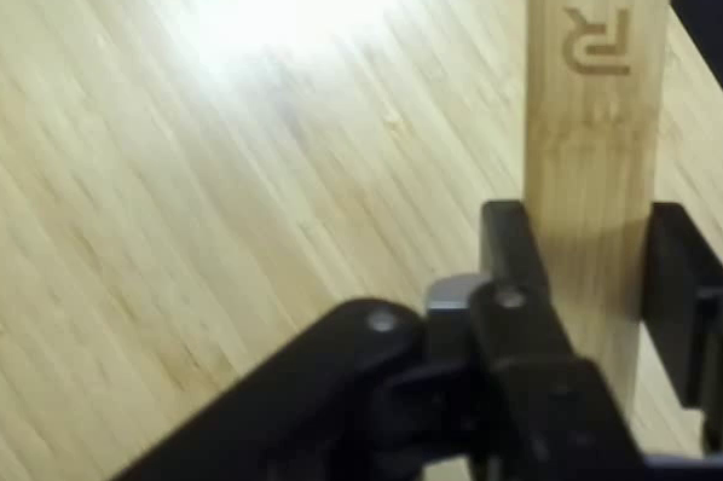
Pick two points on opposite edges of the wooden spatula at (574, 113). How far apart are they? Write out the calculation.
Physical span ≈ 2.3 cm
Endpoints: (526, 111), (657, 118)
Apparent span = √((657 - 526)² + (118 - 111)²) = 131 px
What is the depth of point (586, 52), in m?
0.150
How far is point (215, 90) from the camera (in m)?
0.284
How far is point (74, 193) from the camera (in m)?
0.272
